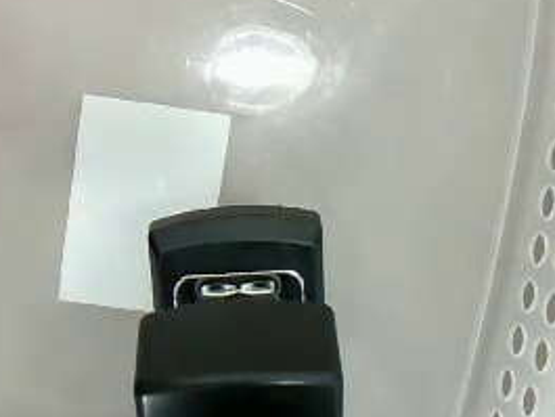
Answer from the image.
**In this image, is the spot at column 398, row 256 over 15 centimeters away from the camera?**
Yes

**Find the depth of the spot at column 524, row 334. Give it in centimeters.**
It's 18.7 centimeters away.

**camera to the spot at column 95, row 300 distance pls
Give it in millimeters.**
It's about 182 millimeters away.

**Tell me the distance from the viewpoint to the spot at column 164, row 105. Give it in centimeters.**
Depth: 17.9 centimeters.

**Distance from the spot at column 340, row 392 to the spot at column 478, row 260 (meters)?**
Approximately 0.114 meters.

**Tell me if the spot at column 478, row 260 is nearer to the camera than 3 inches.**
No

